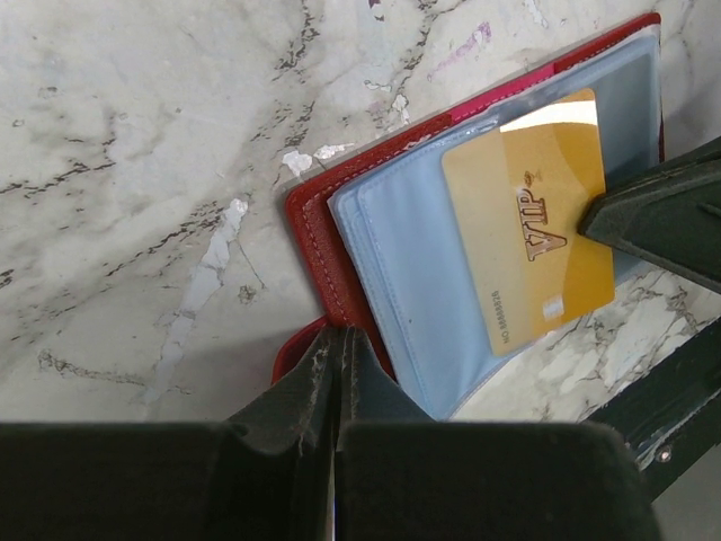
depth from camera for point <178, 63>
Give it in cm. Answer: Somewhere near 10.9 cm.
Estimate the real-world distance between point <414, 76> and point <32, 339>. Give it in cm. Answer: It's about 11.8 cm.
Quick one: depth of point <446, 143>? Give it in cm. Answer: Approximately 14.5 cm.
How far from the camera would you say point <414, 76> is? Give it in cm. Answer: I'd say 13.9 cm.
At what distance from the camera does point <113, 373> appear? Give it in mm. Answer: About 124 mm.
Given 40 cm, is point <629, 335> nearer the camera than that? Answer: yes
